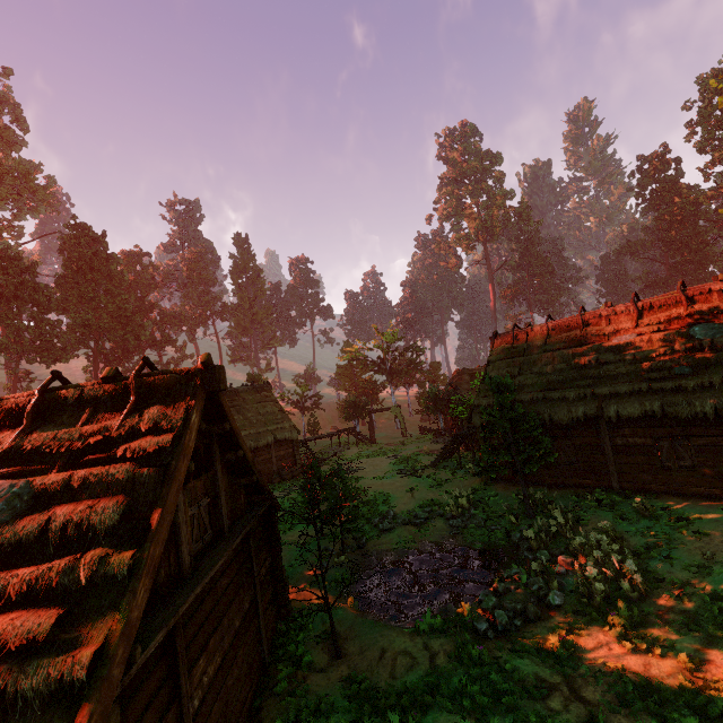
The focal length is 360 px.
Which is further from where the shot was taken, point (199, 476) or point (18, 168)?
point (18, 168)

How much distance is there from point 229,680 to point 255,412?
22.9 meters

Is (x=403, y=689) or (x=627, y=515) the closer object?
(x=403, y=689)

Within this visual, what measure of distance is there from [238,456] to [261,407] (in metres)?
21.2

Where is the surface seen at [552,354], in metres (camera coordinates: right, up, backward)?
(9.71, 0.37, -18.33)

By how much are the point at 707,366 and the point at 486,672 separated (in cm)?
1312

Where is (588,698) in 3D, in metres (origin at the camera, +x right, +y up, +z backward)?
(4.46, -6.65, -7.12)

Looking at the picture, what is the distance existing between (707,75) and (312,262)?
69.4 meters

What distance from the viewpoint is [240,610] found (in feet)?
27.8

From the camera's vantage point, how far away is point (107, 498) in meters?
5.78

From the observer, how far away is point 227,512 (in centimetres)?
948

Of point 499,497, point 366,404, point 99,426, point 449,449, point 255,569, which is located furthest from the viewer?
point 366,404

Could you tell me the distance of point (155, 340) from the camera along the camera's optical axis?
50.7 meters

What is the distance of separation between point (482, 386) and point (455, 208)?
6143cm

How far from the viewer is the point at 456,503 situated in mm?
18281

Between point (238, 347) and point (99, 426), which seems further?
point (238, 347)

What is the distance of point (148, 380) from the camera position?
777cm

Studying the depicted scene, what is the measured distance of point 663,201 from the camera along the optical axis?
59.3m

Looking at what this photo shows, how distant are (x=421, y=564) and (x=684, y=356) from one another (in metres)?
13.0

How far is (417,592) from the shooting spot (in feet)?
42.8

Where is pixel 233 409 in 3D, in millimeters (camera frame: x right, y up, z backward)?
(-10131, -3793, -28562)

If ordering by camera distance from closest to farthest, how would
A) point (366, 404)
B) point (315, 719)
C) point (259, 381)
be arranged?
point (315, 719) → point (366, 404) → point (259, 381)

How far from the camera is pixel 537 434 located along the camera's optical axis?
15039 millimetres
